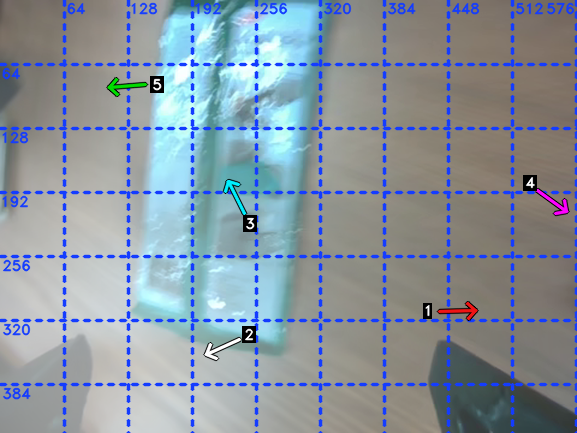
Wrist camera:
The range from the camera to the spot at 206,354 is 32.0 centimetres.
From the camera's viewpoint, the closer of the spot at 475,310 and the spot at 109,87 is the spot at 475,310.
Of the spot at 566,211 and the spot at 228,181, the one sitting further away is the spot at 228,181.
